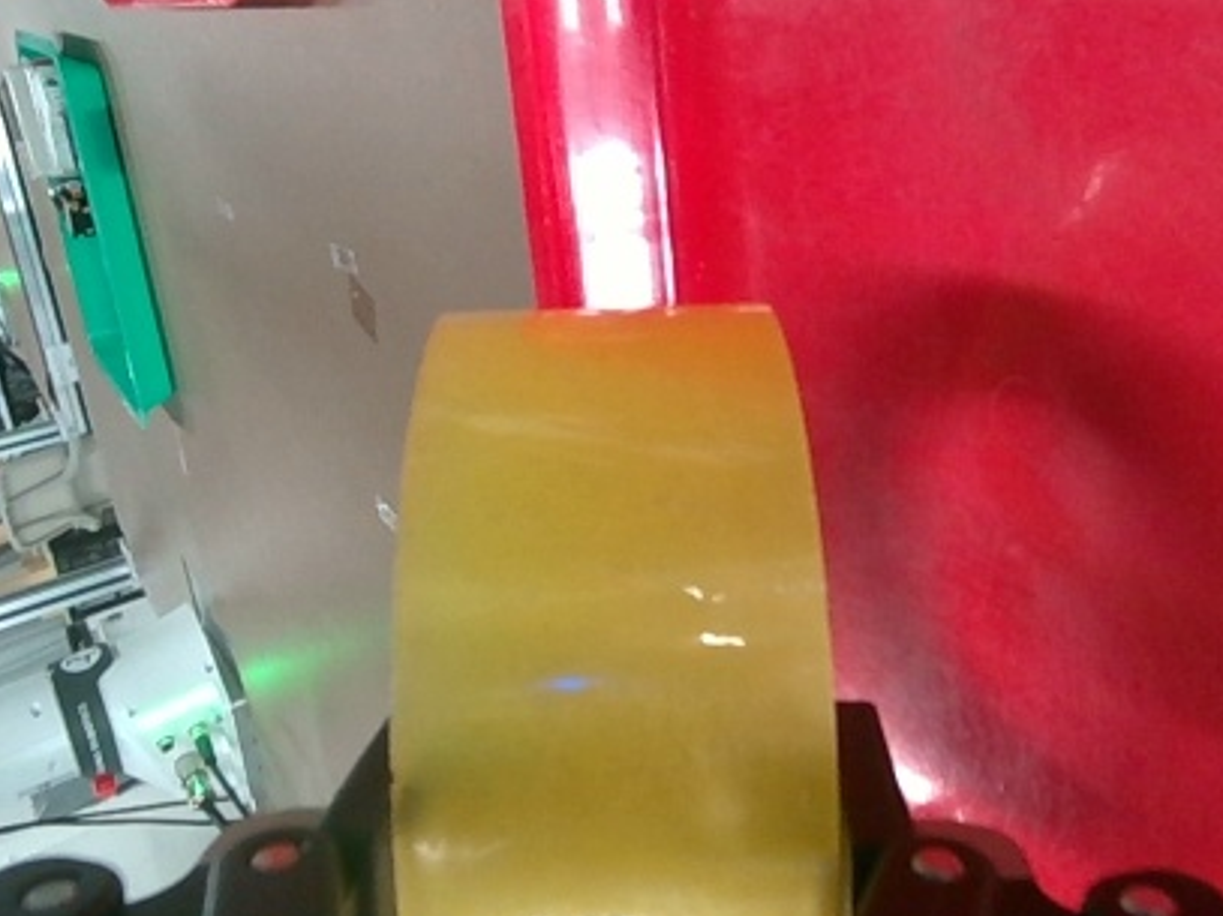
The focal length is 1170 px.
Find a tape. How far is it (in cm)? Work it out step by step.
Location: (617, 812)
Edge pixels: (396, 690), (831, 675)
Size in pixels = √((831 - 396)² + (690 - 675)²) = 435 px
Physical size ≈ 4.7 cm
Depth = focal length · physical size / size in pixels = 1170 · 4.7 / 435 = 12.6 cm
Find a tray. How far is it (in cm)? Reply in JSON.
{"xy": [1125, 16], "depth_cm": 17.5}
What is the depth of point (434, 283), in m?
0.44
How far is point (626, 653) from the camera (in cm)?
12.4
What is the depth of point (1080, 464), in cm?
20.4
